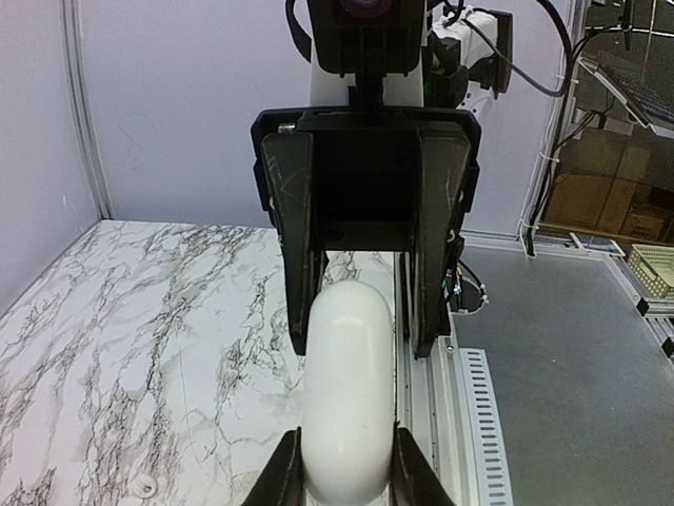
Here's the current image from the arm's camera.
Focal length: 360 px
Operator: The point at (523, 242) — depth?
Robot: about 69.5 cm
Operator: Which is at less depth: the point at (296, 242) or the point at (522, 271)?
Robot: the point at (296, 242)
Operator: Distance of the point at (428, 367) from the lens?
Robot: about 44.2 cm
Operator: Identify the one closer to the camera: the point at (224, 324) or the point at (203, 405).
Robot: the point at (203, 405)
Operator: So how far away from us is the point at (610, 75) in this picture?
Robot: about 43.3 cm
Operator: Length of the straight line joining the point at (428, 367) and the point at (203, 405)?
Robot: about 28.6 cm
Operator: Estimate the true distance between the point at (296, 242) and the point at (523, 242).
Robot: about 70.8 cm
